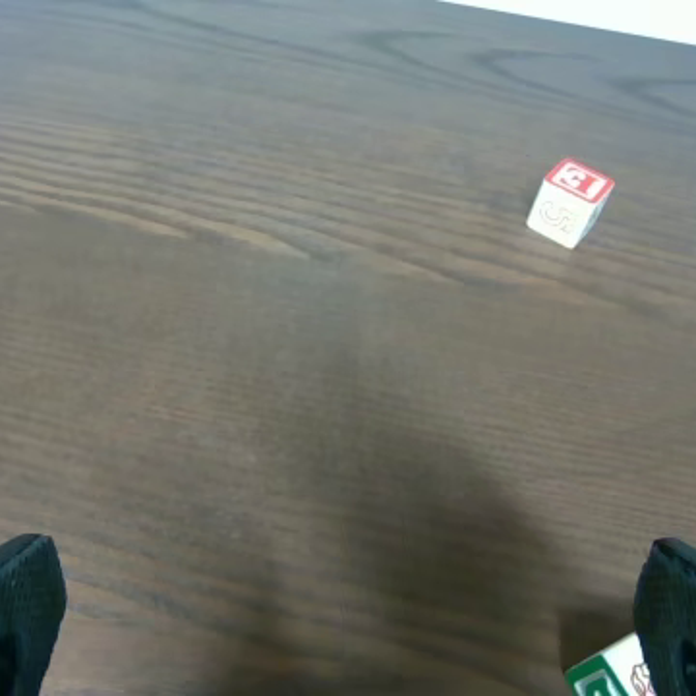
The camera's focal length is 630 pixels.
Input: Tell me if the white cube at (575,192) would slide into a 2 cm opening without touching the sides. Return JSON.
Output: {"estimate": false}
